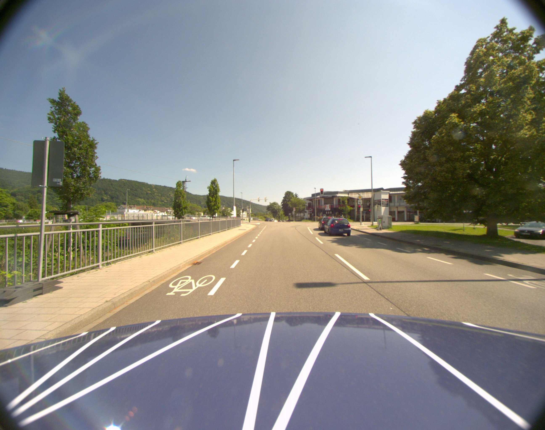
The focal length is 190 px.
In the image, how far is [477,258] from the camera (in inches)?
268

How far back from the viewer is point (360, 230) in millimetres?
19053

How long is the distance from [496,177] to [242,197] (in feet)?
192

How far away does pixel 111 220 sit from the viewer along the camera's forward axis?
7268 millimetres

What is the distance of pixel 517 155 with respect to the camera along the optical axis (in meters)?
8.48

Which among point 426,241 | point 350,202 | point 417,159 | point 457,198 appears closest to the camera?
point 426,241

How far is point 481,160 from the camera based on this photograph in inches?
528

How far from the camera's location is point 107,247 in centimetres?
705

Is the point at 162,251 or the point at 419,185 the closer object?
the point at 162,251

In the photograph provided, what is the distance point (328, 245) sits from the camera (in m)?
10.2

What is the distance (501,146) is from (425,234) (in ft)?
20.5

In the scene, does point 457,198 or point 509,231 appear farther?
point 509,231

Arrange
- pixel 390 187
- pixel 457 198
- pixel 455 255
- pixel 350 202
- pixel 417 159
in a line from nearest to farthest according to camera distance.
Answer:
pixel 455 255 → pixel 417 159 → pixel 457 198 → pixel 390 187 → pixel 350 202

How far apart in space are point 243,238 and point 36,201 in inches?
445

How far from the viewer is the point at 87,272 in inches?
202

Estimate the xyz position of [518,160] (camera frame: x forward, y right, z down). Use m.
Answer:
(8.37, 10.71, -2.48)

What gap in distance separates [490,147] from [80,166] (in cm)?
2017

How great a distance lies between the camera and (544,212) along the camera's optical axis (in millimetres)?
9573

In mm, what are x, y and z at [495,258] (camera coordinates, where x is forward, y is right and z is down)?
(6716, 7775, 1437)

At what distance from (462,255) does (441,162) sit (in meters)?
5.26

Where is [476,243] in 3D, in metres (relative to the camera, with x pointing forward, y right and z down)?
(9.30, 9.86, 1.29)

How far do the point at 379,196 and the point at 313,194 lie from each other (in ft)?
61.9

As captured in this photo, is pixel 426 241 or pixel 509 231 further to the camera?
pixel 509 231
